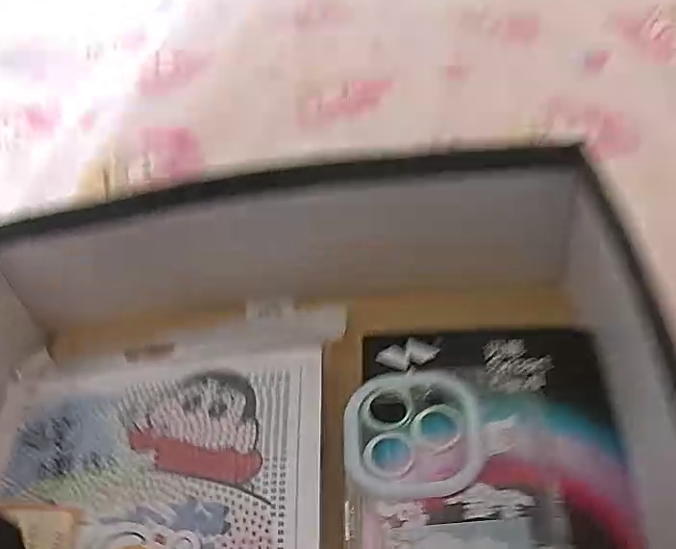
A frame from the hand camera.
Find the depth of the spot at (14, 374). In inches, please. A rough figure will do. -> 12
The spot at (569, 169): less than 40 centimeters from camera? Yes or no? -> yes
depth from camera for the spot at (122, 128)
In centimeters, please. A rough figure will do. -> 50
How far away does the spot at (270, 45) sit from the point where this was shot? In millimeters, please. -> 564
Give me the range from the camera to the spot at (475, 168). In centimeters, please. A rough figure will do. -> 26
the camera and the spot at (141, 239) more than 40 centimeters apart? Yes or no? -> no
